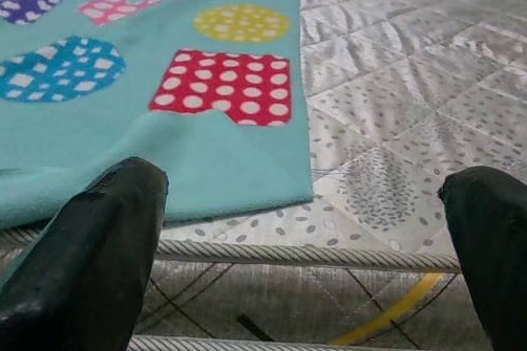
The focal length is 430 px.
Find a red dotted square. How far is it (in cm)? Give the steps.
Position in the image: (247, 87)
Endpoints: (161, 83), (290, 91)
Apparent size = √((290 - 161)² + (91 - 83)²) = 129 px
Real size ≈ 13.8 cm
Depth = focal length · real size / apparent size = 430 · 13.8 / 129 = 46.0 cm
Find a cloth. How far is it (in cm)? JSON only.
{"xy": [128, 43], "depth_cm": 51.8}
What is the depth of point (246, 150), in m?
0.376
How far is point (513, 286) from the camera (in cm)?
7.4
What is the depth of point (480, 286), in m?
0.087
